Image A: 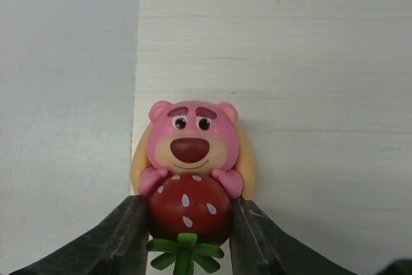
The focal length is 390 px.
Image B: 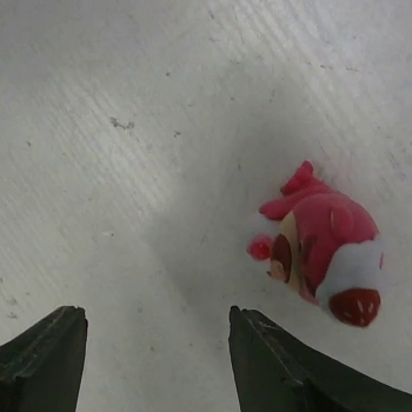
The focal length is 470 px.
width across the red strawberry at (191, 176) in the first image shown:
0.027 m
